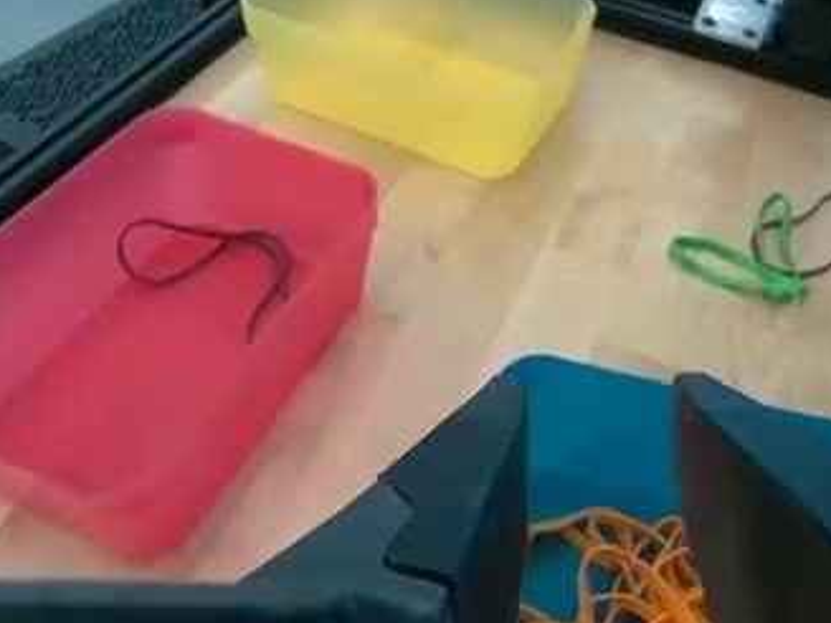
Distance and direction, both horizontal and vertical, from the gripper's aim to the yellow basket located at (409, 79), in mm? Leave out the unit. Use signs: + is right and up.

(-77, 5)

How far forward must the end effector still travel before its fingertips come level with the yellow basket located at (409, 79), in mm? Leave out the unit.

370

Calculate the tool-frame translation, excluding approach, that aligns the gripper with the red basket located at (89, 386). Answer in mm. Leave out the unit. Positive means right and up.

(-205, -112)

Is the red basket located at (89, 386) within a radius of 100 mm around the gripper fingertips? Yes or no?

no

